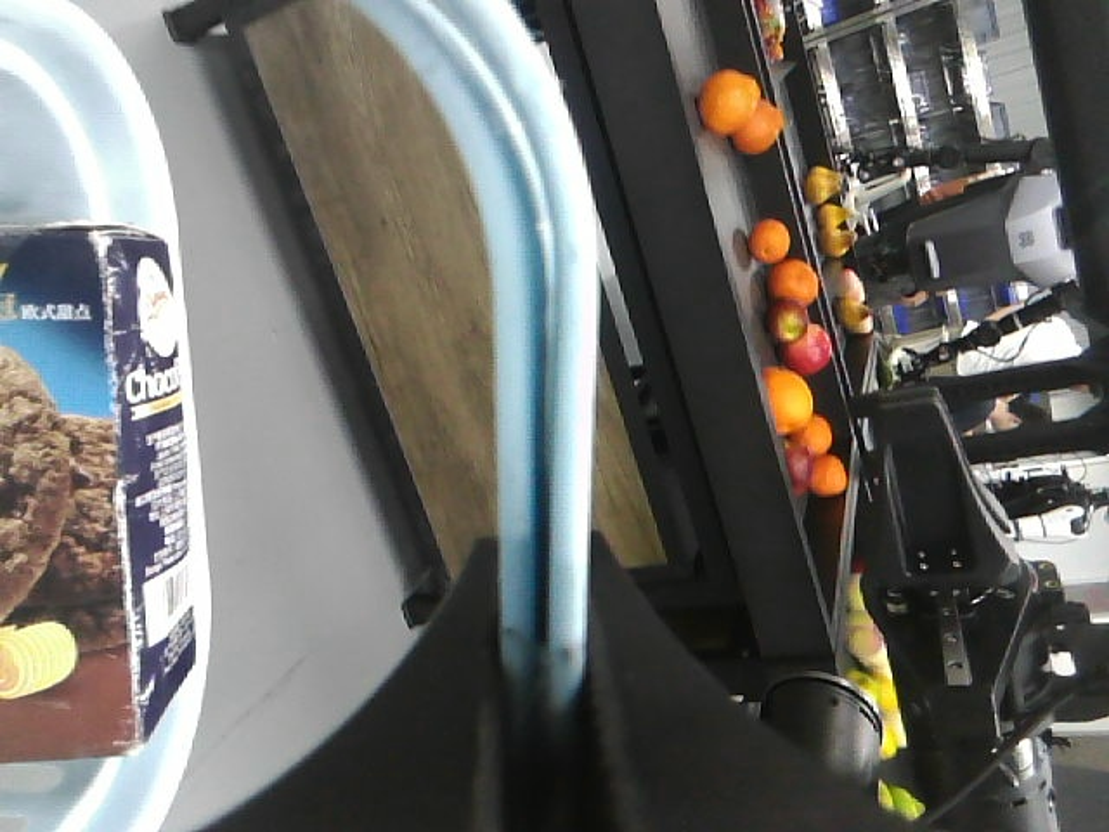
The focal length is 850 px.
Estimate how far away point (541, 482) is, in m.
0.091
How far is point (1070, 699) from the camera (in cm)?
31.5
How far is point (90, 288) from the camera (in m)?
0.185
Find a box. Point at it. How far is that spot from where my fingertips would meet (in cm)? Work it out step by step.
Where the fingertips would meet: at (535, 592), depth ≈ 12.0 cm
Box: at (97, 631), depth ≈ 19.4 cm
Forward = object depth - fingertip depth = 19.4 - 12.0 = 7.4 cm
Right of the fingertips ≈ -9.8 cm
Down from the fingertips ≈ 2.7 cm
Distance = sqrt(forward^2 + right^2 + down^2) = sqrt(7.4^2 + (-9.8)^2 + 2.7^2) = 12.6 cm
